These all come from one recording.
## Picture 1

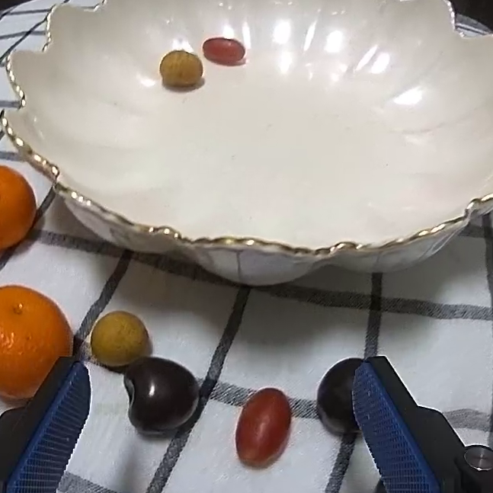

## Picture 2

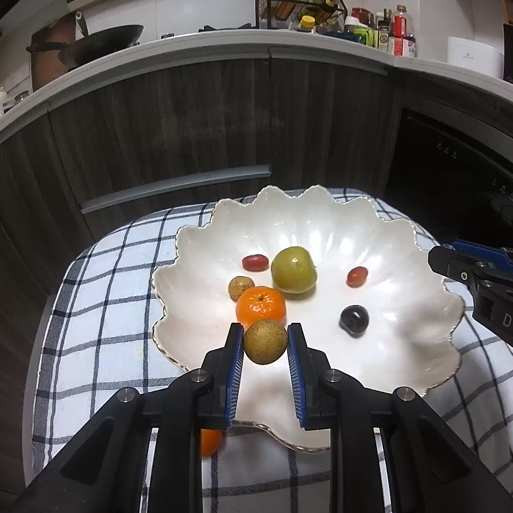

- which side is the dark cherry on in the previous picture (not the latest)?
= left
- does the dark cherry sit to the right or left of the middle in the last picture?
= right
